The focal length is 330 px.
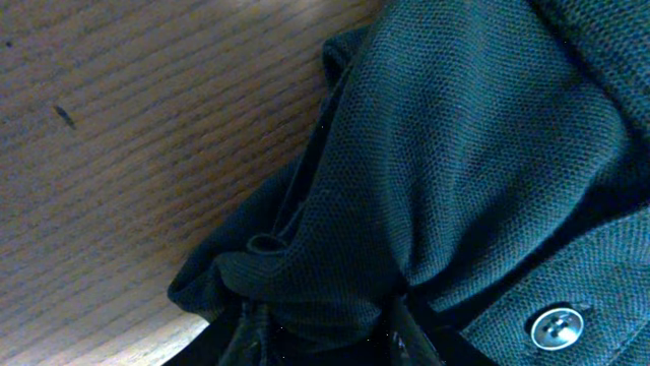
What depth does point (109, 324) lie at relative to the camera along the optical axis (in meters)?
0.092

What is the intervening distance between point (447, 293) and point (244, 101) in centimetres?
7.5

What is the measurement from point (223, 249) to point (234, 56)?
2.05 inches

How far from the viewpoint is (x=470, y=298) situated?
90 millimetres

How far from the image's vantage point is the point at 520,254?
0.085 meters

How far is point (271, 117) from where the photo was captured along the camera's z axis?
93 millimetres

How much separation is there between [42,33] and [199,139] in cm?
4.1

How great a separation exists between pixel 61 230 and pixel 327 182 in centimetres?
7.0

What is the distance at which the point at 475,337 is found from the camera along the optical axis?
0.091m

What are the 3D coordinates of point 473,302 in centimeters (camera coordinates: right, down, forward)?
(4.0, 3.3, 9.1)

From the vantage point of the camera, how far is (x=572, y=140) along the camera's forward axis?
0.083 meters

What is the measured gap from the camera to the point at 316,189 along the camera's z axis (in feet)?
0.254

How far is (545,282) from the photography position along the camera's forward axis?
0.090 meters

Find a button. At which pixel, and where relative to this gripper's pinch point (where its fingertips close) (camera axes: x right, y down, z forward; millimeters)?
(556, 327), offset (66, 8, -2)

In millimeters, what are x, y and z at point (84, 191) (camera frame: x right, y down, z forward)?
(-63, 2, 84)
